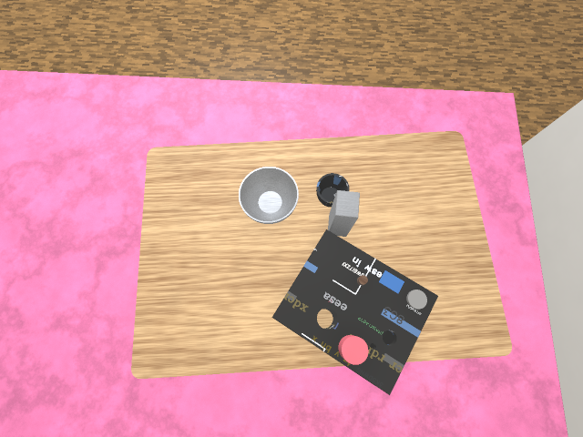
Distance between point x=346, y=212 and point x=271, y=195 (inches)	7 inches
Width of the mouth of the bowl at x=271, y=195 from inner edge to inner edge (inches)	4 inches
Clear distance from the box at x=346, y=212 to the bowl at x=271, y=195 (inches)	2 inches
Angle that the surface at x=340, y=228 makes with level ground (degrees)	90°
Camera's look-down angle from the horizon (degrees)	73°
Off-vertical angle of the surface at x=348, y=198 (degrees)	90°
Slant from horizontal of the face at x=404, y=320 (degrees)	0°
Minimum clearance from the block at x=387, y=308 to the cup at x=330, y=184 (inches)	2 inches
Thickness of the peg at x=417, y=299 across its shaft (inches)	1 inch
